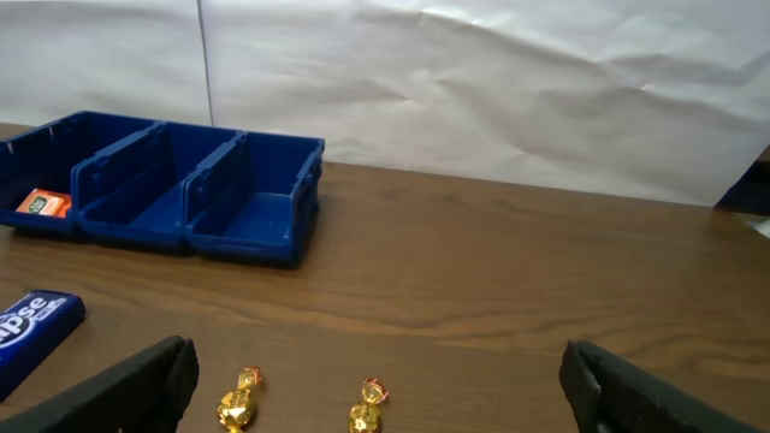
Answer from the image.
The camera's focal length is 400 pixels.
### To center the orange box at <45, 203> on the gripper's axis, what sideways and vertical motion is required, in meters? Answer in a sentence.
The sideways and vertical offset from the gripper's axis to the orange box at <45, 203> is 0.340 m left and 0.095 m down.

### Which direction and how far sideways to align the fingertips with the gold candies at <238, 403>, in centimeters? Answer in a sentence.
The off-center distance of the gold candies at <238, 403> from the gripper centerline is 9.3 cm left.

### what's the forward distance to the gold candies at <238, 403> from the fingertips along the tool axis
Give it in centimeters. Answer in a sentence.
Projected onto the approach axis, the distance from the fingertips to the gold candies at <238, 403> comes to 8.8 cm.

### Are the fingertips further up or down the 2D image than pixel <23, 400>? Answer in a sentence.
The fingertips are further up in the 2D image.

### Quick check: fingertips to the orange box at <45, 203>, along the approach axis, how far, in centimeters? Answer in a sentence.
The axial distance from the jaws to the orange box at <45, 203> is 26.9 cm.

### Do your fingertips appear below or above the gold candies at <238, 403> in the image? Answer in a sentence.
In the image, the fingertips are above the gold candies at <238, 403>.

